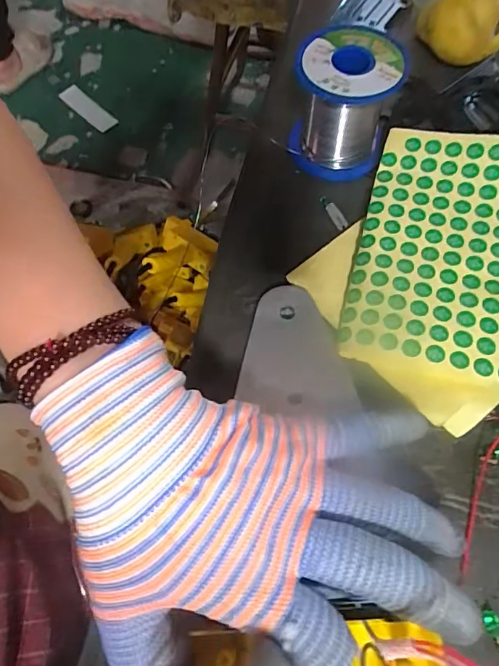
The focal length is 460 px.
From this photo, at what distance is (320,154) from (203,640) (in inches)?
11.18

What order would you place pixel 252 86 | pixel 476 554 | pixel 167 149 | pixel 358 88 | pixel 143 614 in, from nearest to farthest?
1. pixel 143 614
2. pixel 476 554
3. pixel 358 88
4. pixel 167 149
5. pixel 252 86

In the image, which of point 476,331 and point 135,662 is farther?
point 476,331

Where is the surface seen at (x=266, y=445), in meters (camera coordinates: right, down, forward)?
(0.007, 0.045, 0.181)

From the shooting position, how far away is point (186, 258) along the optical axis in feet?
2.774

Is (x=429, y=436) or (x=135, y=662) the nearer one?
(x=135, y=662)

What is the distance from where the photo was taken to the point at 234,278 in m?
0.284

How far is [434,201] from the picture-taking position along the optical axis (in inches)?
10.81

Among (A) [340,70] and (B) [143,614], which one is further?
(A) [340,70]

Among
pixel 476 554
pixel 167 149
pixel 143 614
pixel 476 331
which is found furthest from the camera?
pixel 167 149

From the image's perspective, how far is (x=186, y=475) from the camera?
16.7cm

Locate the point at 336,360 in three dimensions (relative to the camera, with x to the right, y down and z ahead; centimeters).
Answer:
(4.7, 1.5, 24.5)

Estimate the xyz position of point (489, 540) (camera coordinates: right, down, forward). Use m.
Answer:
(0.115, 0.100, 0.219)

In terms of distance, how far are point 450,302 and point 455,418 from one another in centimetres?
6.2

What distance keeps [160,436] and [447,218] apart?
8.28 inches

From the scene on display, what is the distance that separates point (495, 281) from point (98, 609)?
246 millimetres

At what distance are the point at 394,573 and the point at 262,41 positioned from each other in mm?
1605

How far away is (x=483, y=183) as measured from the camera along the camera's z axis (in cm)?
27.3

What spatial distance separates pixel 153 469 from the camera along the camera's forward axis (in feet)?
0.538

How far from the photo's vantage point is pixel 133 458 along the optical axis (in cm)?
16.3

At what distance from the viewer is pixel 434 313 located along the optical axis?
0.245 metres

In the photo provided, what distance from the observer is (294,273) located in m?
0.276

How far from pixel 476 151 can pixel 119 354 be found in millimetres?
243
